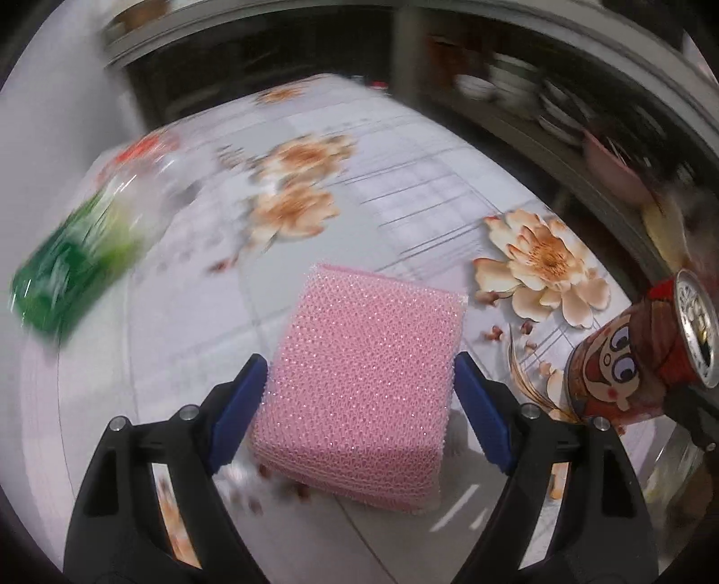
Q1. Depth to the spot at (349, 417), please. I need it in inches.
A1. Roughly 3.8 in.

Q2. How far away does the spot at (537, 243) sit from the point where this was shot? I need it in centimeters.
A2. Looks like 18.3 cm.

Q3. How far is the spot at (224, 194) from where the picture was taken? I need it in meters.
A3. Looks like 0.220 m.

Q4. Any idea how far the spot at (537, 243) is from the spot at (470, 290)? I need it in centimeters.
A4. Approximately 8.2 cm.

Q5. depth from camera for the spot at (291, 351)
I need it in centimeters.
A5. Somewhere near 11.2 cm.

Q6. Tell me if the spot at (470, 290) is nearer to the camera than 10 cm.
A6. No

